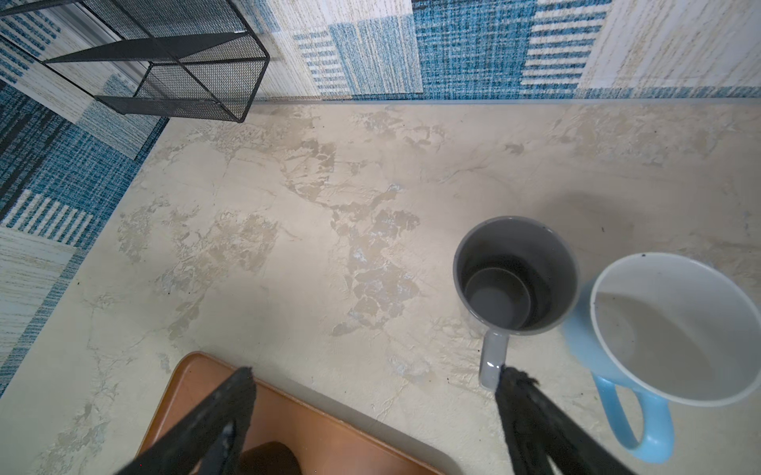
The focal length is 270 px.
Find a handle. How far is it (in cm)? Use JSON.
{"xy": [495, 340], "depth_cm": 18.6}
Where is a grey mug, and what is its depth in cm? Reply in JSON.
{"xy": [516, 268], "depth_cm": 27.1}
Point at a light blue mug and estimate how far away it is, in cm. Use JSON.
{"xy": [662, 327], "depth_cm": 21.7}
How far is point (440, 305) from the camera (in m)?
0.302
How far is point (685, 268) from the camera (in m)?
0.173
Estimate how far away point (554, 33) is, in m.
0.313
